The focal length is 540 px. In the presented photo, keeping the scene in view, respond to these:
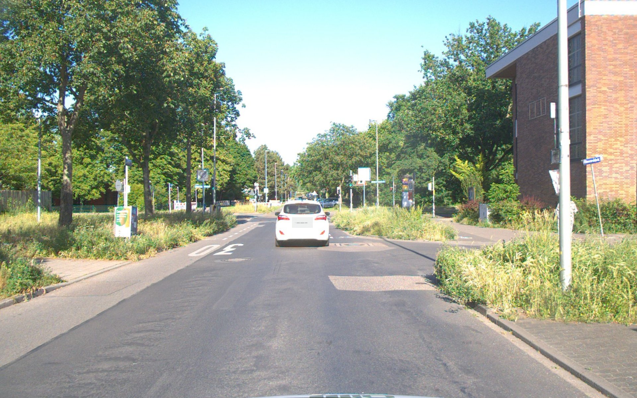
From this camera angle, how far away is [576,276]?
692 centimetres

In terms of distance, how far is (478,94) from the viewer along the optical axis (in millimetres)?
41121

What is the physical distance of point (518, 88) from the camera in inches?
1497

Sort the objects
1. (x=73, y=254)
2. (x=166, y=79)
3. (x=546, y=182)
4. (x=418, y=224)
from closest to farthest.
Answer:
(x=73, y=254)
(x=166, y=79)
(x=418, y=224)
(x=546, y=182)

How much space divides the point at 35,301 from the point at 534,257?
24.8ft

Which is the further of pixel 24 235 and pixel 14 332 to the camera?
pixel 24 235

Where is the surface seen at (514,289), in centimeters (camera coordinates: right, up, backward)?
(255, -119, -715)

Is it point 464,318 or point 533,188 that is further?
point 533,188

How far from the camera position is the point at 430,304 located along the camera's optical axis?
764cm

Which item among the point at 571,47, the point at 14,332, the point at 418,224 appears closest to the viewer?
the point at 14,332

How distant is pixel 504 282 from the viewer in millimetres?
7395

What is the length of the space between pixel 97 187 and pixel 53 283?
232ft

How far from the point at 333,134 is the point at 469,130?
35.9 metres

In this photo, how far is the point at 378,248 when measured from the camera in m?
16.5

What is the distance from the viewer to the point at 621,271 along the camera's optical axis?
6863 millimetres

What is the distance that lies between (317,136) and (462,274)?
228 feet

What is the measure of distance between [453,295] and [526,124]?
26.2 meters

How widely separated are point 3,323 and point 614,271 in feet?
25.5

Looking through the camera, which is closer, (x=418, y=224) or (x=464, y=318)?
(x=464, y=318)

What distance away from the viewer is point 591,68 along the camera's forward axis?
82.7ft

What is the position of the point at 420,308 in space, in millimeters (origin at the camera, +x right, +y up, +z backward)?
(1332, -1483, -7392)

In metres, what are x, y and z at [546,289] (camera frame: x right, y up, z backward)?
(2.89, -1.16, -6.96)

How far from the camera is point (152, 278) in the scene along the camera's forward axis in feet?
35.0
